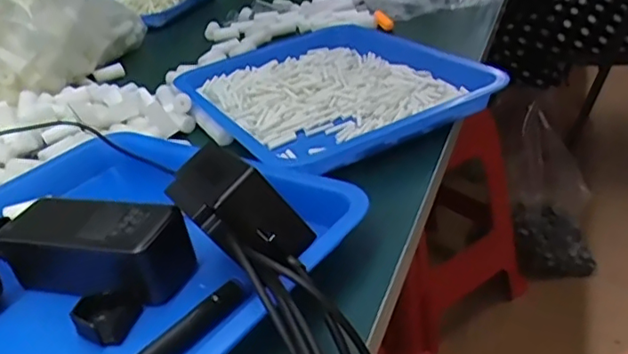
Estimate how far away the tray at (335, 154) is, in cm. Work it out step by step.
Edge pixels: (174, 82), (507, 76)
Real size ~ 35.3 cm
Apparent size = sqrt((507 - 174)**2 + (82 - 76)**2) = 333 px
Focal length ~ 590 px
Distance = focal length * real size / apparent size = 590 * 35.3 / 333 = 62.5 cm
